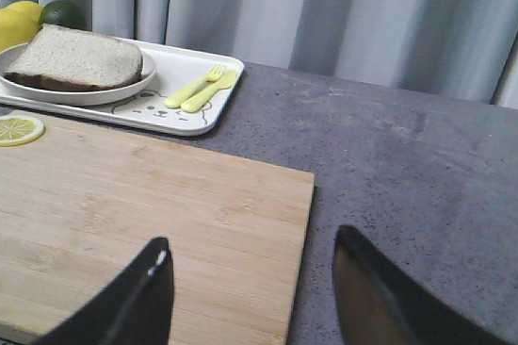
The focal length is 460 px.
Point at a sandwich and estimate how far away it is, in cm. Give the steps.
Location: (65, 59)
Opposite edges: (22, 52), (141, 73)
Span in pixels = sqrt((141 - 22)^2 + (73 - 52)^2) = 121 px
Actual span: about 13.9 cm
Distance from the camera = focal length * actual span / span in pixels = 460 * 13.9 / 121 = 52.8 cm
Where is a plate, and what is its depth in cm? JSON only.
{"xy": [73, 98], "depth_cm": 52.9}
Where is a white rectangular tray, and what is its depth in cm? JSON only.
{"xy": [180, 65], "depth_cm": 71.0}
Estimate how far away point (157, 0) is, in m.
0.772
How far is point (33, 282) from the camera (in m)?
0.302
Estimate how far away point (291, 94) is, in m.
0.675
